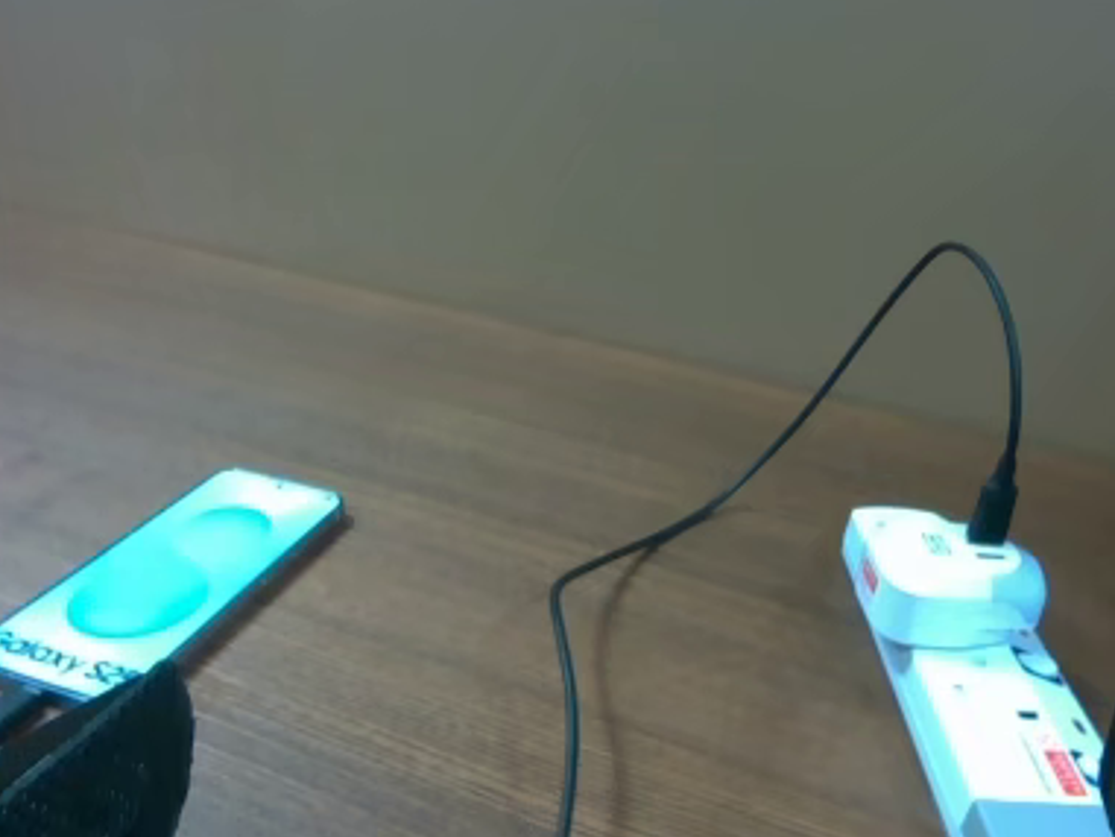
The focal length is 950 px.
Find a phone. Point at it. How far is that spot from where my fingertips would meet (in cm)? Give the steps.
Where the fingertips would meet: at (647, 726), depth ≈ 9.5 cm
Phone: at (127, 613), depth ≈ 35.7 cm
Forward = object depth − fingertip depth = 35.7 − 9.5 = 26.2 cm
Right of the fingertips ≈ -19.7 cm
Down from the fingertips ≈ 5.4 cm
Straight-line distance = √(forward² + right² + down²) = √(26.2² + (-19.7)² + 5.4²) = 33.2 cm
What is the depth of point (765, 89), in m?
0.57
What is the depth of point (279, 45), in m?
0.66
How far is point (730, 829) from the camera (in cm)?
31.2
